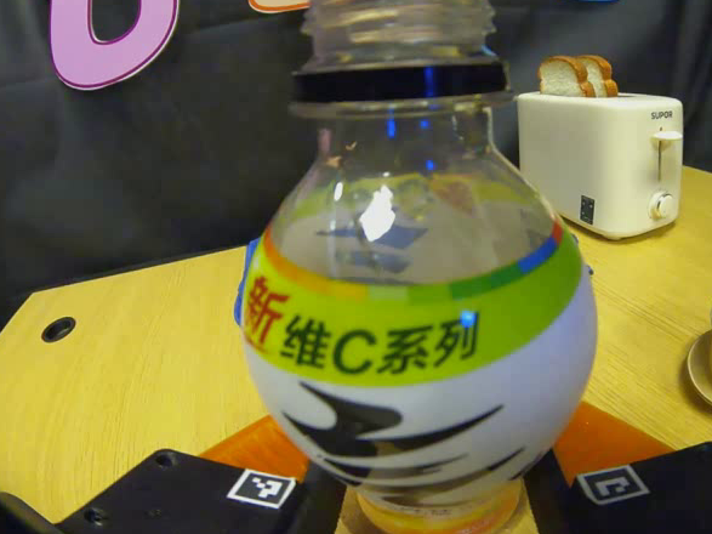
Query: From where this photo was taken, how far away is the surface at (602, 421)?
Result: 9 cm
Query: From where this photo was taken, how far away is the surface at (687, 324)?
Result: 20 cm
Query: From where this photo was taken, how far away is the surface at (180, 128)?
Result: 57 cm
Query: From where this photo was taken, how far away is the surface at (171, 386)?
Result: 27 cm
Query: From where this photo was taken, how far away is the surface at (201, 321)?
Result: 35 cm
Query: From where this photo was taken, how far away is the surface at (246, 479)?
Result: 8 cm
